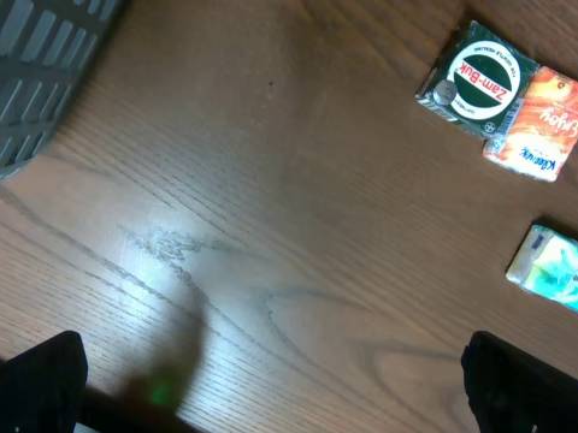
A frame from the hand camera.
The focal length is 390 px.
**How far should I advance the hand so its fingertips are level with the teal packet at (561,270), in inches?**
7.7 in.

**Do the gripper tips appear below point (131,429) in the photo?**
No.

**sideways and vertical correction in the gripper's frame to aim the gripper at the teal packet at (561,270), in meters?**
Right 0.238 m, then down 0.106 m.

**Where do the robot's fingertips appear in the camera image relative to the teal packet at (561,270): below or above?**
Below.

